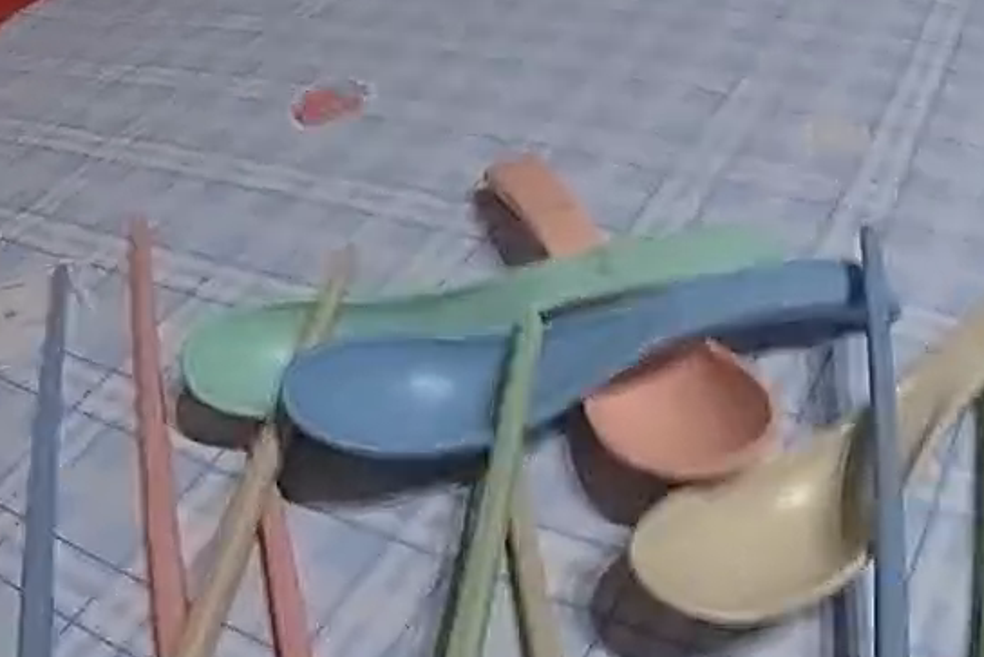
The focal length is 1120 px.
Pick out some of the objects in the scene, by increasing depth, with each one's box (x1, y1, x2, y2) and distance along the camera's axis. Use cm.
1. beige spoon: [483, 156, 776, 485], 23.0 cm
2. blue spoon: [282, 259, 863, 462], 24.0 cm
3. green spoon: [181, 226, 783, 418], 25.6 cm

